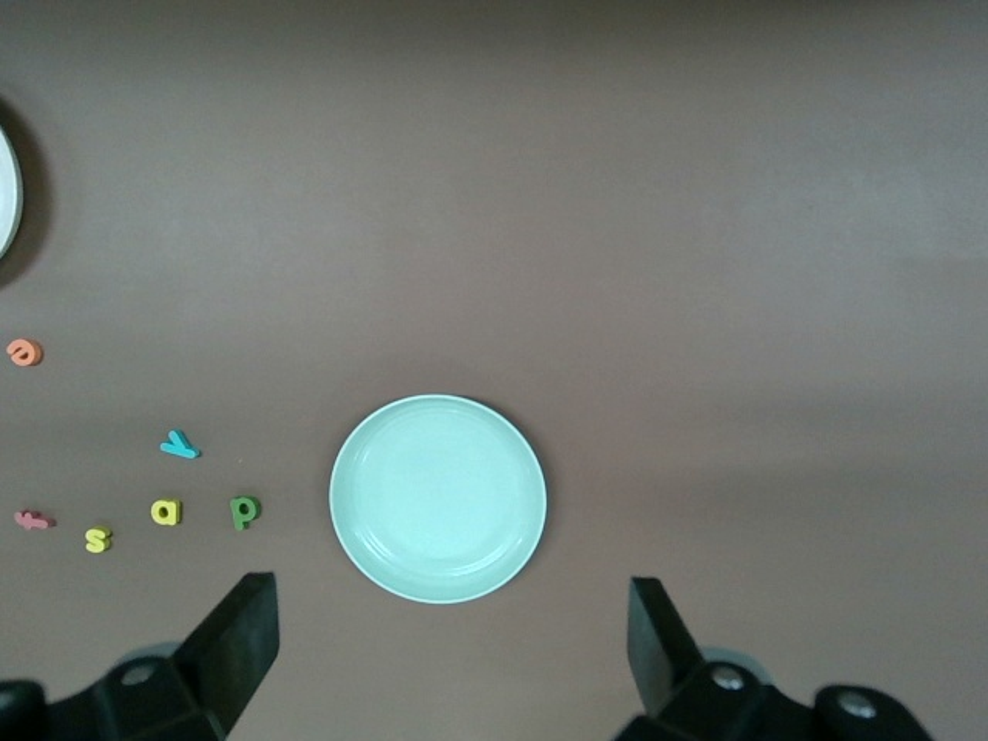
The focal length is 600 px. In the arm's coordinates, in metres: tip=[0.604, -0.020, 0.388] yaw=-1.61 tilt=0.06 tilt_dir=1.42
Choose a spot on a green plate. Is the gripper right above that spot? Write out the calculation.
Green plate: at (439, 497)
Spot straight below the gripper: (508, 391)
Offset right in the image ≈ -0.066 m
Offset up in the image ≈ -0.102 m
Image right, in the arm's axes = (cos(yaw), sin(yaw)) = (cos(-1.61), sin(-1.61)) = (-0.039, -0.999)
Image up, in the arm's axes = (-sin(yaw), cos(yaw)) = (0.999, -0.039)
Move = offset right · image right + offset up · image up = -0.066 · (-0.039, -0.999) + (-0.102) · (0.999, -0.039) = (-0.099, 0.070) m
Goal = tip + move = (0.604, -0.020) + (-0.099, 0.070) = (0.505, 0.050) m
Length of the move = √((-0.099)² + 0.070²) = 0.121 m
Lined up (within 0.02 m)? 0.121 ≥ 0.02, so no
